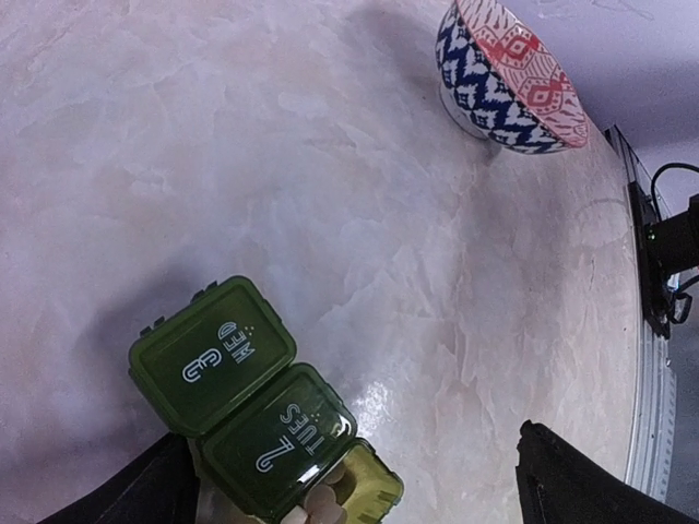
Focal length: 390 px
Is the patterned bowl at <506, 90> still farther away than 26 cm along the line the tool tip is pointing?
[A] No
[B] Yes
A
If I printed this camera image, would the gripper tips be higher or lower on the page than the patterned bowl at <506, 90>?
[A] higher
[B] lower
B
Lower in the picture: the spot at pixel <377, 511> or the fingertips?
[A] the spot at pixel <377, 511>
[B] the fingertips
A
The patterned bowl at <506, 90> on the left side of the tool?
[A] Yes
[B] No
B
